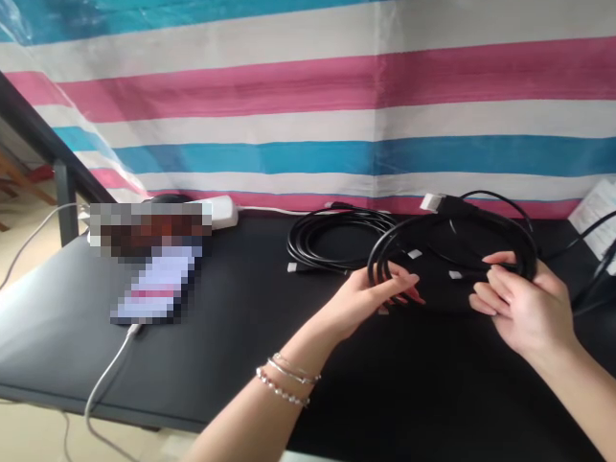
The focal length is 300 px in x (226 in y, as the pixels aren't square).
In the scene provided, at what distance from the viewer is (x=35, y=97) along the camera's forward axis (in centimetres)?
55.2

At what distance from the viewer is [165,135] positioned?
450mm

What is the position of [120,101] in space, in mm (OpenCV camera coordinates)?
(-258, -238, 403)

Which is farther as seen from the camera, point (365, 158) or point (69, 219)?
point (69, 219)

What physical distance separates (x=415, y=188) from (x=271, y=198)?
25.4 centimetres

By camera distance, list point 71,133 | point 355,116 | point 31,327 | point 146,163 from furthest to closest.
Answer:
point 71,133 → point 146,163 → point 31,327 → point 355,116

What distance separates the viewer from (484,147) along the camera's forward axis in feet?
1.267

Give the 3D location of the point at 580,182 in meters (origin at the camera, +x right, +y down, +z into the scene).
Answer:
(0.392, -0.091, 0.408)

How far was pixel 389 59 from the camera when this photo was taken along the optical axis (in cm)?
30.2

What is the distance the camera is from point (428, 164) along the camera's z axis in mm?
424

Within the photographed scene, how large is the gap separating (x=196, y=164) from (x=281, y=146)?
167mm

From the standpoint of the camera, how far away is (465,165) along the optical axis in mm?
419

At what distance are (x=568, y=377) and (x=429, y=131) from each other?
1.127 feet

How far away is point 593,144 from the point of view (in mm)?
346

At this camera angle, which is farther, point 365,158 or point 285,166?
point 285,166

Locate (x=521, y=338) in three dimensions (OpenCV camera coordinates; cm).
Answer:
(17.6, 11.7, 25.3)

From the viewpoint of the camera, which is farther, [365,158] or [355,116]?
[365,158]

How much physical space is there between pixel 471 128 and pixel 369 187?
177 millimetres

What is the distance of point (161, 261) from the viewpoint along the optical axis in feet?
1.541

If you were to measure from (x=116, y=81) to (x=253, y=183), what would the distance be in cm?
25.7

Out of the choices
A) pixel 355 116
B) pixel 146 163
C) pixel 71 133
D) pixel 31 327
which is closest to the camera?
pixel 355 116

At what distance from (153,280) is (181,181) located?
24.6 centimetres

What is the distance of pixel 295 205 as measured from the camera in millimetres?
542
